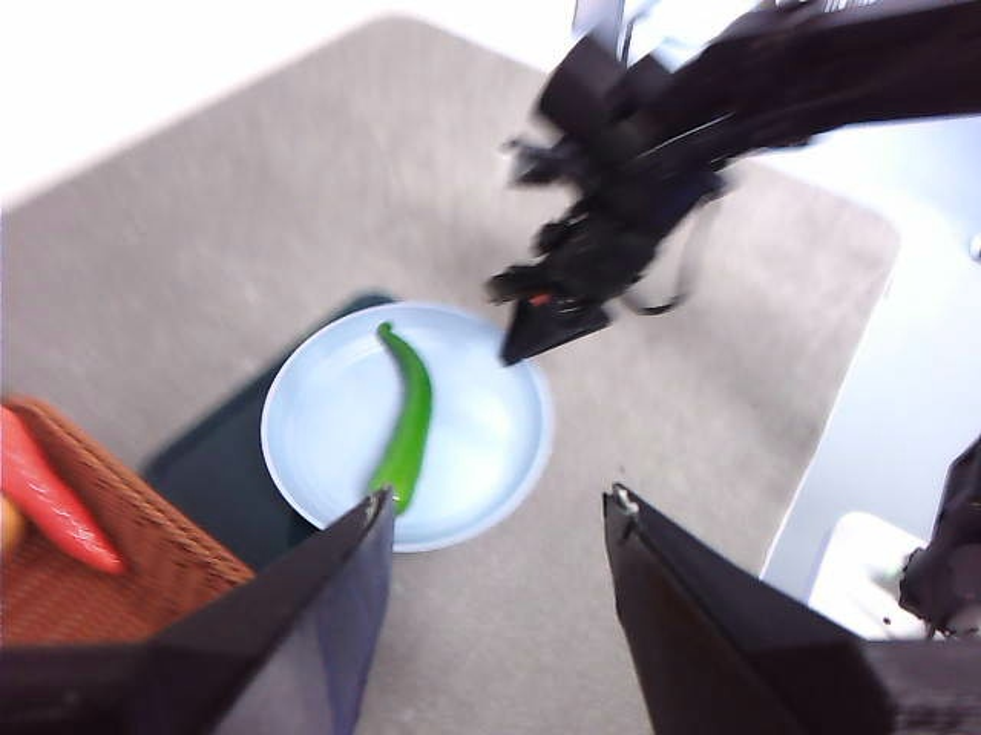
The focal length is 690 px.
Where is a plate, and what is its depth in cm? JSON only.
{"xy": [491, 444], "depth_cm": 57.0}
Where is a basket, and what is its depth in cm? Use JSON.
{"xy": [138, 536], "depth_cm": 45.5}
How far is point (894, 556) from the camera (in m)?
0.543
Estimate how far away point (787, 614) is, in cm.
8.4
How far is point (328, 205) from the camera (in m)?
0.743
